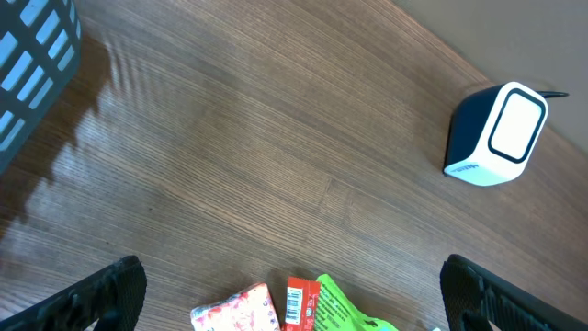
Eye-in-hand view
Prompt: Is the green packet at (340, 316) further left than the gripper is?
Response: no

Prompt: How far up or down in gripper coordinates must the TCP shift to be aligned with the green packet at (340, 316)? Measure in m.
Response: You'd move 0.210 m down.

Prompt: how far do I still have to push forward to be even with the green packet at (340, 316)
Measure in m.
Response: 0.142 m along the approach axis.

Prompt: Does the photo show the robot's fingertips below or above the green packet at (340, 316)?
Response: In the photo, the robot's fingertips are above the green packet at (340, 316).

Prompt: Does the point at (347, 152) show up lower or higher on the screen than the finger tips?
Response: In the camera image, the point at (347, 152) appears higher than the finger tips.

